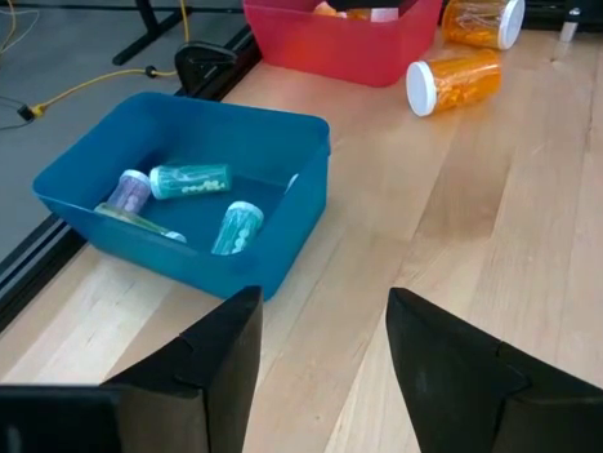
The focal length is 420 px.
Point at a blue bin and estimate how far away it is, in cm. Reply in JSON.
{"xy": [160, 129], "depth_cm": 36.6}
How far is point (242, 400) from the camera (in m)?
0.084
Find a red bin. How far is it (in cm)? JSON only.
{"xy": [360, 52], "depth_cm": 40.0}
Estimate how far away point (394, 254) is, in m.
0.284
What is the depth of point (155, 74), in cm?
248.7
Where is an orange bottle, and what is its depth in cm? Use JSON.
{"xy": [449, 83], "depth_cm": 34.8}
